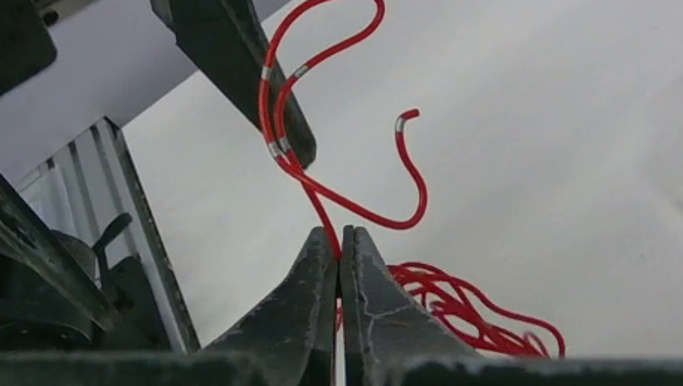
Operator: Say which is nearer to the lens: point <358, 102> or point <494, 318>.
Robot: point <494, 318>
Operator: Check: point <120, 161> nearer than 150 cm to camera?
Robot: yes
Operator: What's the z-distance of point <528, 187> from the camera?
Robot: 42.6 cm
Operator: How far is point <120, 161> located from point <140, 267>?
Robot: 14.9 cm
